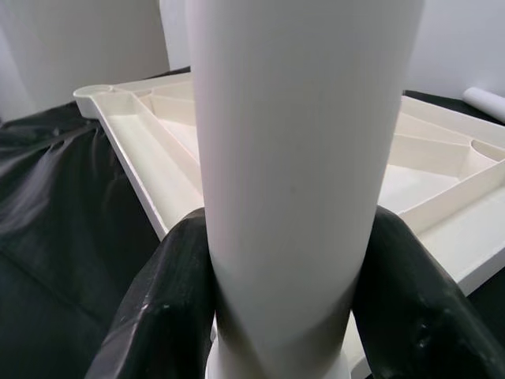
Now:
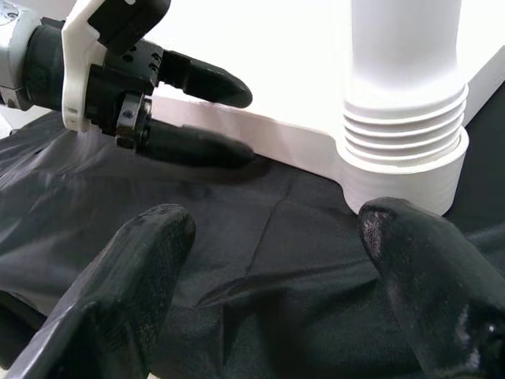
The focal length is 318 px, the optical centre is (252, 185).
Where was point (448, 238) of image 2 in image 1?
on the gripper
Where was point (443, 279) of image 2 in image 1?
on the gripper
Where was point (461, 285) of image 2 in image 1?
on the gripper
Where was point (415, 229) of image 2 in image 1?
on the gripper
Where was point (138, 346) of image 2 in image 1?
on the gripper
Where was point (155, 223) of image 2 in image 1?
on the gripper
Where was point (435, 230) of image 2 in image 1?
on the gripper
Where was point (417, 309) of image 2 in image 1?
on the gripper
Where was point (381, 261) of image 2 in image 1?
on the gripper
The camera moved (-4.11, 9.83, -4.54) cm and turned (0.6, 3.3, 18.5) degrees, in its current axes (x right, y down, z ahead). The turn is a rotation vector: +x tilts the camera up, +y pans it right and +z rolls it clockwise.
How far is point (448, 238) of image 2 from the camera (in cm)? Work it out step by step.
Same point in image 1: it moves with the camera, so can't triangulate
Depth ≈ 6.7 cm
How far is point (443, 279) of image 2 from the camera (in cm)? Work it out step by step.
Same point in image 1: it moves with the camera, so can't triangulate
Depth ≈ 6.4 cm
